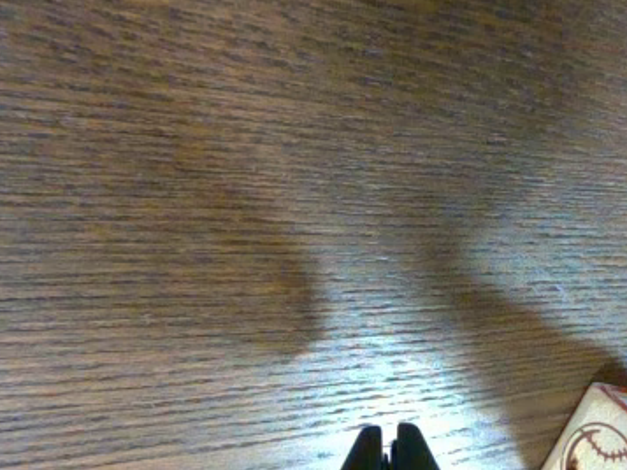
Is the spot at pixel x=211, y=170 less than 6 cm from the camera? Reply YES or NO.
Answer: NO
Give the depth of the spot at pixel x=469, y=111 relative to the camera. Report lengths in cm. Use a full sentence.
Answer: The range from the camera to the spot at pixel x=469, y=111 is 9.8 cm.
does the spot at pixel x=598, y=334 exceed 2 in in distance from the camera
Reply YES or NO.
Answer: YES
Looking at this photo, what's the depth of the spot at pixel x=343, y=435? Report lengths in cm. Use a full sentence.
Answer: The range from the camera to the spot at pixel x=343, y=435 is 11.5 cm.
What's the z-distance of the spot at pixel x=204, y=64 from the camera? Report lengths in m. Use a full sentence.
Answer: The estimated depth of the spot at pixel x=204, y=64 from the camera is 0.086 m.
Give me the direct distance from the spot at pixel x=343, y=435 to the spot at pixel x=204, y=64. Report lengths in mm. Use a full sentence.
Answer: The spot at pixel x=204, y=64 lies at a distance from the spot at pixel x=343, y=435 of about 75 mm.
